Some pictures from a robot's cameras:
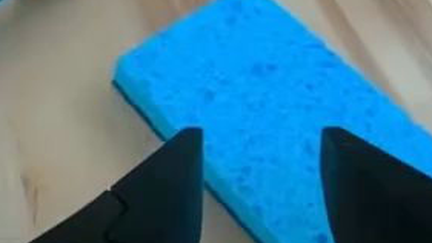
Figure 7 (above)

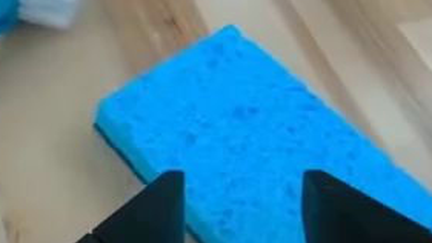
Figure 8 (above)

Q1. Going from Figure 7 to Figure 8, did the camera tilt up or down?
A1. Up

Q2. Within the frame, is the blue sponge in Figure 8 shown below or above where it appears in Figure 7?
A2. Below

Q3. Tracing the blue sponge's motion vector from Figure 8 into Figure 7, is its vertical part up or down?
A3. Up

